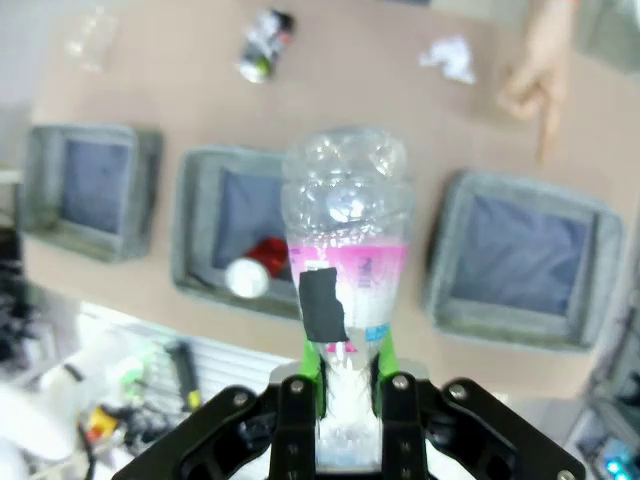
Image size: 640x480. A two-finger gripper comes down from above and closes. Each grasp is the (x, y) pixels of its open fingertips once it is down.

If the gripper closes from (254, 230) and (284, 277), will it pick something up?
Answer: No

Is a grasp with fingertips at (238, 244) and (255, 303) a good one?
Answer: Yes

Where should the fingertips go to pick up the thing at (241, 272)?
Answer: [[239, 251], [270, 296]]

